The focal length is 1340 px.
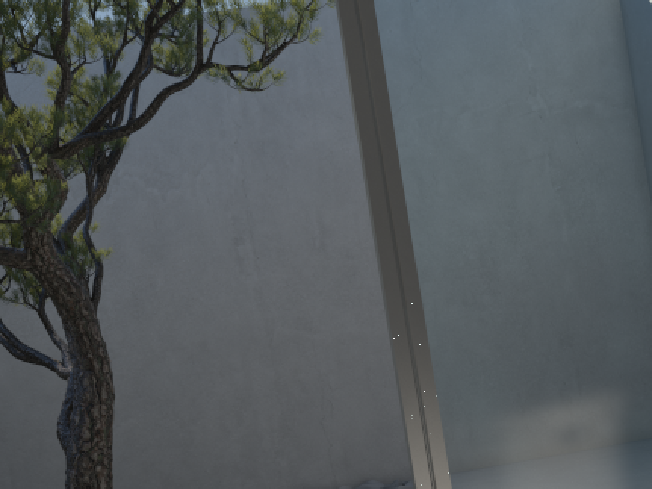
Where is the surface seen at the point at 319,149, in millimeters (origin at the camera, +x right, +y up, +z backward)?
(-33, 528, -7543)

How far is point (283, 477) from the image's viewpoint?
7375 mm

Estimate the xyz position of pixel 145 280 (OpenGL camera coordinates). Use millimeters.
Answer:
(-989, -202, -7376)

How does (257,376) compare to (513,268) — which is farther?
(257,376)

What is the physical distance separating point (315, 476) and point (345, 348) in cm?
73

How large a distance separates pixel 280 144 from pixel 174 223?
0.73m

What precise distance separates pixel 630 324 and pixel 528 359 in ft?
0.44

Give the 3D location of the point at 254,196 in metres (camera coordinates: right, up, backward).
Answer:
(-0.39, 0.26, -7.48)

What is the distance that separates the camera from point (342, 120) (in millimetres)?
7570

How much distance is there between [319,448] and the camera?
24.3 feet

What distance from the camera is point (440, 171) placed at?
1608 mm

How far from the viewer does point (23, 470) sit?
23.7ft

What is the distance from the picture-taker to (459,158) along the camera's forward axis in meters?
1.61

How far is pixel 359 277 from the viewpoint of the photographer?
7.51m

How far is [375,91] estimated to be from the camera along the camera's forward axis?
1.59 metres

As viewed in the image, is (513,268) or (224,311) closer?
(513,268)

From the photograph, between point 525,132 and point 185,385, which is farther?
point 185,385

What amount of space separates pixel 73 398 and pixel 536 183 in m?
3.08

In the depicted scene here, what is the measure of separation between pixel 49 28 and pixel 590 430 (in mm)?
2487

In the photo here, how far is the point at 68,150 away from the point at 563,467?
2606 mm

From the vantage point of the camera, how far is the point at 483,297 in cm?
160
